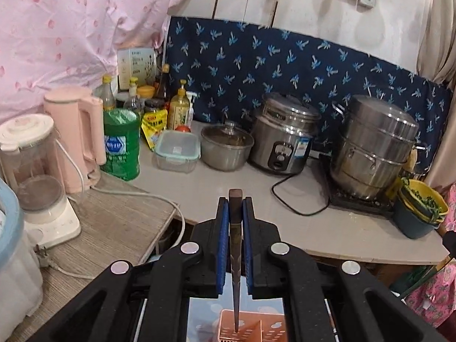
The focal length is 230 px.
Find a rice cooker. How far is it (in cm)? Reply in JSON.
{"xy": [285, 126], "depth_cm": 75.2}
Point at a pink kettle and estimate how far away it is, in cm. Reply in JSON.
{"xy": [76, 113], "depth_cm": 40.9}
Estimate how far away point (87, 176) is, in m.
0.489
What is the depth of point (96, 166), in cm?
52.0
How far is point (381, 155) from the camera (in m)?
0.615
